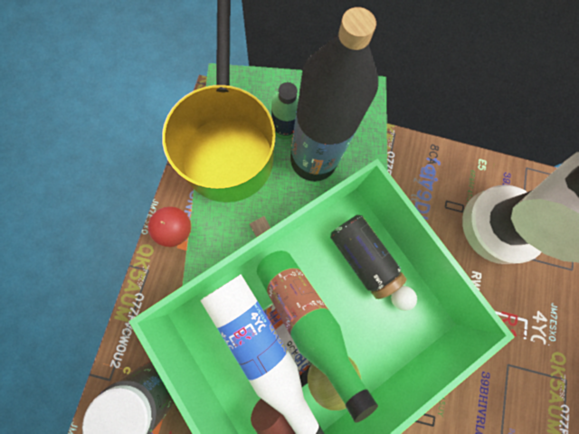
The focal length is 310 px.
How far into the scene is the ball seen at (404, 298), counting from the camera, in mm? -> 494 millimeters
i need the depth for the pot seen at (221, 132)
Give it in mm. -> 577 millimeters
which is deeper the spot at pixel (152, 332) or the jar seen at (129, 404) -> the spot at pixel (152, 332)
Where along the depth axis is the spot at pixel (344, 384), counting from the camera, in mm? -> 336 millimeters
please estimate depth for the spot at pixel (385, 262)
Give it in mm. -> 480 millimeters
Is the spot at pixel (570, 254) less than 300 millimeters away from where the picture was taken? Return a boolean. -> false
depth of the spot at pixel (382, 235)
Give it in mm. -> 553 millimeters
